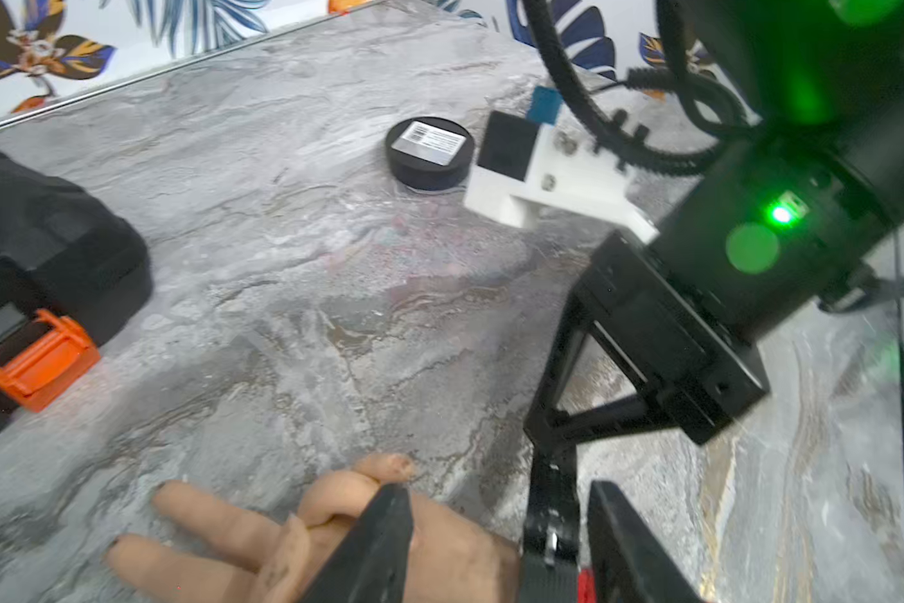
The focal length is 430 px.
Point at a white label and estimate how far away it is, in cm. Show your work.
Location: (430, 143)
Edges: (402, 133), (457, 152)
Size in pixels = √((457 − 402)² + (152 − 133)²) = 58 px
Actual size ≈ 5.4 cm
Distance from the camera = focal length × actual size / size in pixels = 430 × 5.4 / 58 = 40.0 cm
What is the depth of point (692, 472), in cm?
25.1
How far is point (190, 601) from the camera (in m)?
0.157
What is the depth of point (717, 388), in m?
0.137
